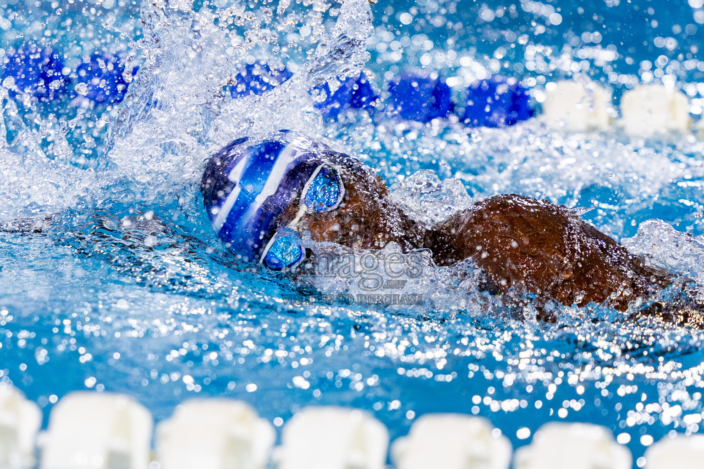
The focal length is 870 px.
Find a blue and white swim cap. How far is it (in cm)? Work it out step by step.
Location: (268, 193)
Opposite edges: (220, 237), (323, 145)
Size in pixels = √((323 − 220)² + (237 − 145)²) = 138 px
Real size ≈ 17.4 cm
Distance = focal length × real size / size in pixels = 870 × 17.4 / 138 = 109.7 cm
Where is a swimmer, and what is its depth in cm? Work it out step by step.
Location: (367, 219)
Opposite edges: (205, 180), (666, 282)
Size in pixels = √((666 − 205)² + (282 − 180)²) = 472 px
Real size ≈ 59.2 cm
Distance = focal length × real size / size in pixels = 870 × 59.2 / 472 = 109.1 cm
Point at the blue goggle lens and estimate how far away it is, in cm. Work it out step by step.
Location: (324, 190)
Opposite edges: (315, 211), (334, 169)
Size in pixels = √((334 − 315)² + (211 − 169)²) = 46 px
Real size ≈ 5.8 cm
Distance = focal length × real size / size in pixels = 870 × 5.8 / 46 = 109.7 cm
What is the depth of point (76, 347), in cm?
87.2
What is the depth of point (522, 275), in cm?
104.1
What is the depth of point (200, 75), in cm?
157.3
